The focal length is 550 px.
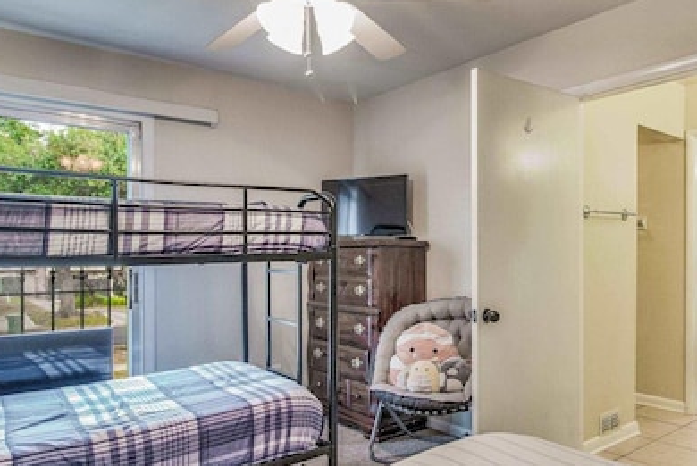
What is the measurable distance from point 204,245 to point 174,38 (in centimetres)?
173

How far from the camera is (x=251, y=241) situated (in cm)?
230

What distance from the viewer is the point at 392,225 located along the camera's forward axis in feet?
12.9

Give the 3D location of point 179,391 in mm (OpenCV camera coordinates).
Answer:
(-763, 733, 2541)

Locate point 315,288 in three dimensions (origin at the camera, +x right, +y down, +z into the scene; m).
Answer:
(-0.23, 0.41, 3.99)

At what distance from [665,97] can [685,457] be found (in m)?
2.47

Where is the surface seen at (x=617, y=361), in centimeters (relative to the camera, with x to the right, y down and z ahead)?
(176, 84, 337)

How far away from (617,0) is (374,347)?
2.37 meters

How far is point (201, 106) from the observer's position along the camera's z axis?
3.94 metres

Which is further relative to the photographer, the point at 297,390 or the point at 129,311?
the point at 129,311

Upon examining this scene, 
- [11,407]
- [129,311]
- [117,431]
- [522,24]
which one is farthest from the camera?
[129,311]

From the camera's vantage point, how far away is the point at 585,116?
3276 millimetres

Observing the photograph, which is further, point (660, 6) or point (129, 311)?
point (129, 311)

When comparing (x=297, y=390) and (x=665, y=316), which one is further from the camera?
(x=665, y=316)

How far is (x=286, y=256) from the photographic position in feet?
7.62

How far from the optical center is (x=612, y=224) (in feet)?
11.2

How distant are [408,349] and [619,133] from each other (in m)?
1.98

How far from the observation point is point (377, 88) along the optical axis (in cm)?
423

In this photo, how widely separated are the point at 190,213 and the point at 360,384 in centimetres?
198

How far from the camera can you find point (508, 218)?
263cm

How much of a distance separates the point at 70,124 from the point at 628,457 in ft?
12.9

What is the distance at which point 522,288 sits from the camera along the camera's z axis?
2.66 m

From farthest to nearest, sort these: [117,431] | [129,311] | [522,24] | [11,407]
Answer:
[129,311] > [522,24] > [11,407] > [117,431]
